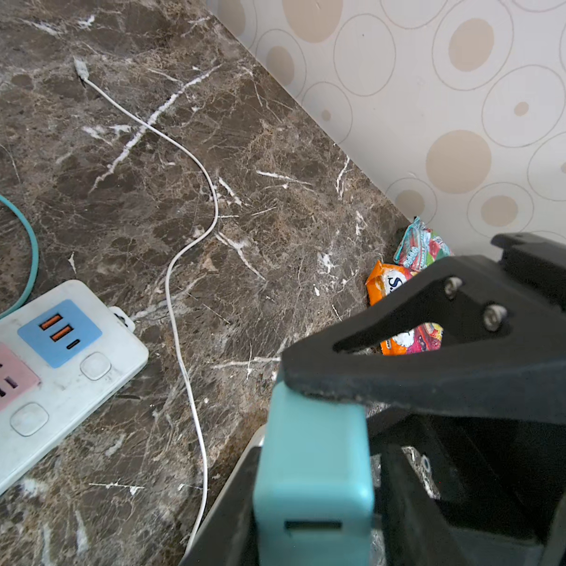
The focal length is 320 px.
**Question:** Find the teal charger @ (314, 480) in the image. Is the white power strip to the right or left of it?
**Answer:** left

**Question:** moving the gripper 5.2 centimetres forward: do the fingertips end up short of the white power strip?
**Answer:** yes

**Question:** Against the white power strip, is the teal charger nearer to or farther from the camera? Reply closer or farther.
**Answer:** closer

